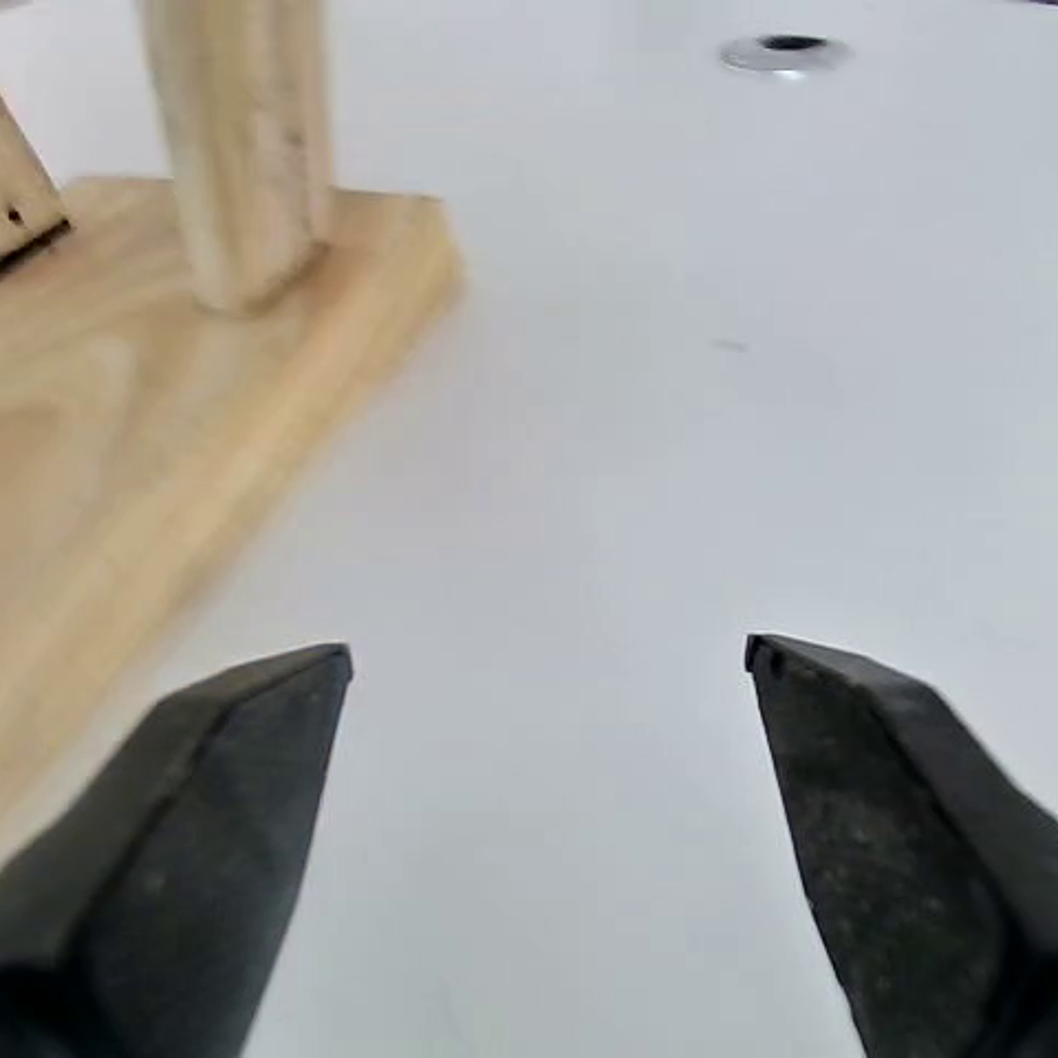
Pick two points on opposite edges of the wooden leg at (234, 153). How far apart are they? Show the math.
Actual size ≈ 4.4 cm
Opposite edges: (172, 158), (330, 146)
Size in pixels = √((330 − 172)² + (158 − 146)²) = 158 px
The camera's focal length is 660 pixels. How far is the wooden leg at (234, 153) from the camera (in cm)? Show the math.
Distance = focal length × actual size / size in pixels = 660 × 4.4 / 158 = 18.4 cm
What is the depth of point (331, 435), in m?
0.198
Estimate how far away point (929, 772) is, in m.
0.061
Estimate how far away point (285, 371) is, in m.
0.188
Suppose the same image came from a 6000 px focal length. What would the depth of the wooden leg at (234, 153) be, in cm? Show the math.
Distance = focal length × actual size / size in pixels = 6000 × 4.4 / 158 = 167.1 cm
